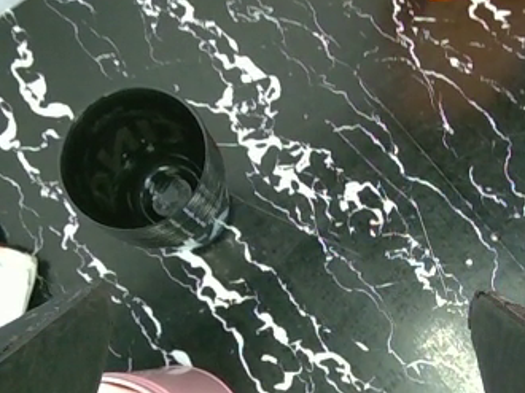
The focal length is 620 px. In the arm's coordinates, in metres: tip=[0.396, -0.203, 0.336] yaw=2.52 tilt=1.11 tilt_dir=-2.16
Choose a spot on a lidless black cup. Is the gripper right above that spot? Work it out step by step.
Lidless black cup: at (143, 167)
Where the gripper would land: (323, 354)
Gap right in the image ≈ -0.126 m
Gap up in the image ≈ 0.125 m
Image right, in the arm's axes = (cos(yaw), sin(yaw)) = (cos(2.52), sin(2.52)) = (-0.813, 0.582)
Image up, in the arm's axes = (-sin(yaw), cos(yaw)) = (-0.582, -0.813)
Move = gap right × image right + gap up × image up = -0.126 × (-0.813, 0.582) + 0.125 × (-0.582, -0.813) = (0.030, -0.175) m
New position = tip + move = (0.396, -0.203) + (0.030, -0.175) = (0.426, -0.378) m
Distance to move = √(0.030² + (-0.175)²) = 0.178 m
Lined up (within 0.02 m)? 0.178 ≥ 0.02, so no
